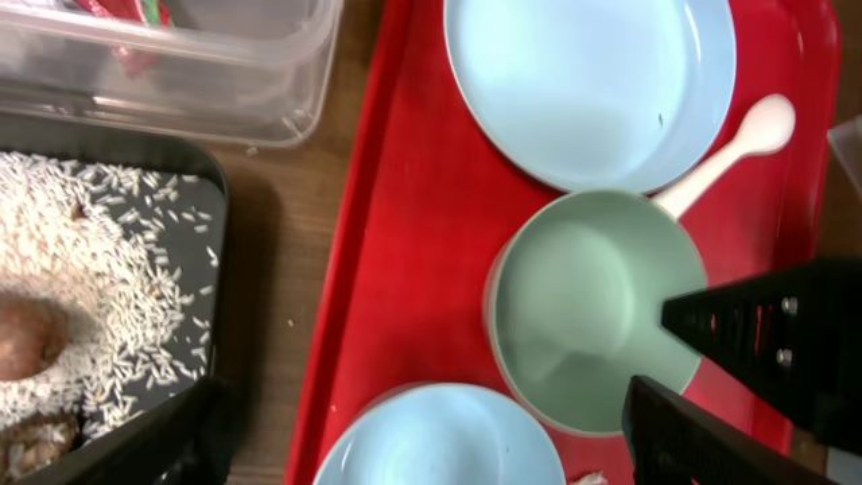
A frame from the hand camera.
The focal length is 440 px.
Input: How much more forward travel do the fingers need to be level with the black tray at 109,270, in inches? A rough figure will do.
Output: Something like 4 inches.
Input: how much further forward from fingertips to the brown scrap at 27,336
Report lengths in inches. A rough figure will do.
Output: About 3 inches along the axis.
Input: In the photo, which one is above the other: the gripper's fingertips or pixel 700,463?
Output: The gripper's fingertips appear above pixel 700,463 in the photo.
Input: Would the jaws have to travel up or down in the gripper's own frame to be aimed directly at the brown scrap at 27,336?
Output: It's down in the gripper's frame.
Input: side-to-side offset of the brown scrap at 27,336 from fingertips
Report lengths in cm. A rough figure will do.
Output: Best guess: 16 centimetres left.
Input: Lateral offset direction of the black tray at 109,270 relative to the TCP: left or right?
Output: Should be left.
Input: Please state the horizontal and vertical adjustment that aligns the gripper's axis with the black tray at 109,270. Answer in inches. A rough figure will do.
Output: Move the gripper 6 inches left and 1 inch down.
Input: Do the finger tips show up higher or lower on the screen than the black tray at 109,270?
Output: The finger tips are lower in the image.
